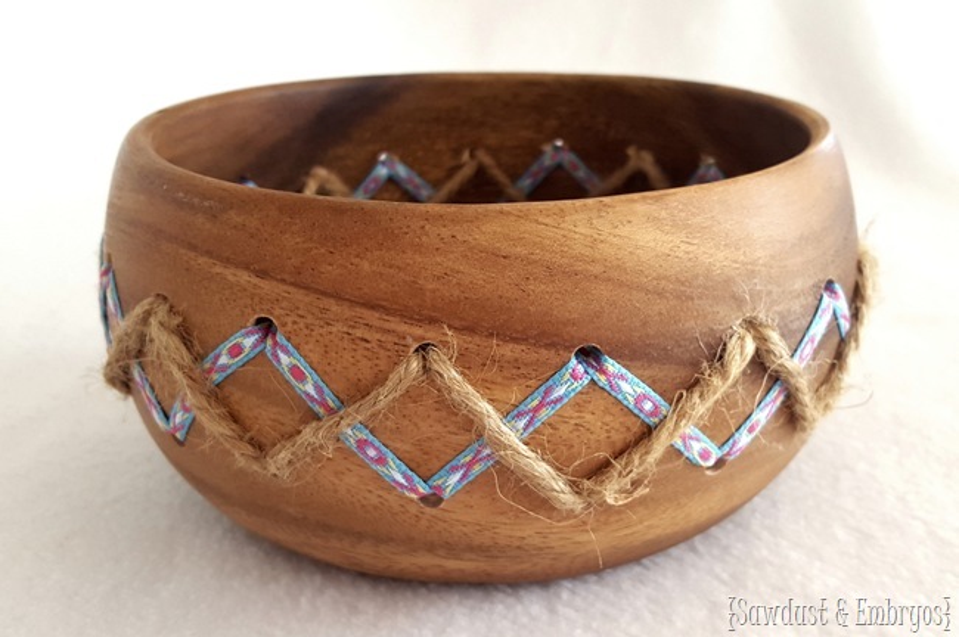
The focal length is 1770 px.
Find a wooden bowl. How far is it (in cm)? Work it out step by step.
Pixel: (475, 300)
Edge pixels: (109, 311), (853, 282)
Span in the image = sqrt((853 - 109)^2 + (311 - 282)^2) = 745 px
True span ≈ 16.6 cm
Distance from the camera = focal length * true span / span in the image = 1770 * 16.6 / 745 = 39.4 cm
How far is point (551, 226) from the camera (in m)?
0.37
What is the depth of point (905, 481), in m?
0.49
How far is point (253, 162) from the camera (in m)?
0.53
